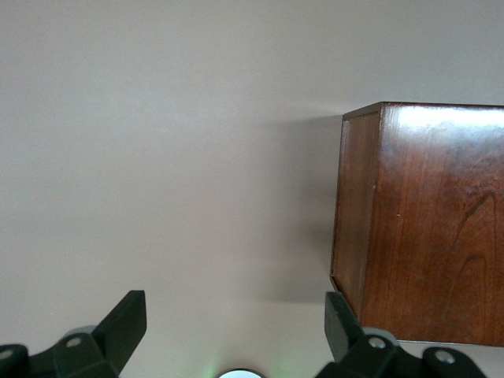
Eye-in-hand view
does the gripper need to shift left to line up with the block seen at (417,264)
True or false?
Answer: false
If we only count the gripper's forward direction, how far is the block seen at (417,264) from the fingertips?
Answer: 26.1 centimeters
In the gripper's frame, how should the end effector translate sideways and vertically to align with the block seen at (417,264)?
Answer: right: 24.1 centimeters; down: 6.2 centimeters
